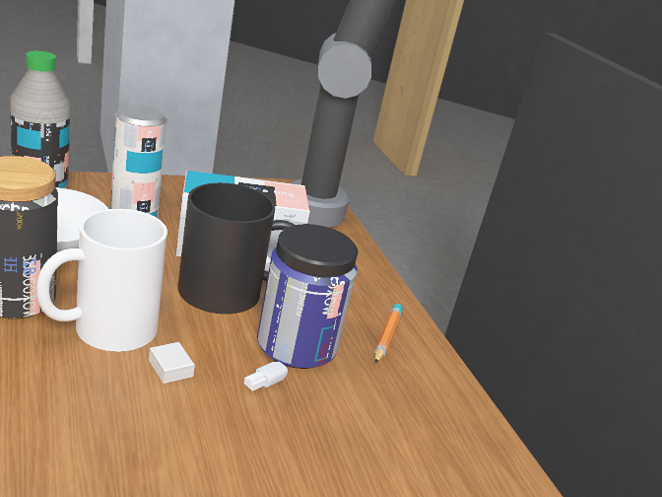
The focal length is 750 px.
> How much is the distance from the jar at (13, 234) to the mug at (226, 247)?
18.4 cm.
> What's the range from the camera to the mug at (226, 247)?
69.4 cm.
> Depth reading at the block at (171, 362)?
62.9 cm.
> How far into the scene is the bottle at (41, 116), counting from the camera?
80.2 cm.
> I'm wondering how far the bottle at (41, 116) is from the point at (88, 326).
28.3 cm.
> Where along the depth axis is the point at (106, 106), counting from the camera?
241.2 cm.
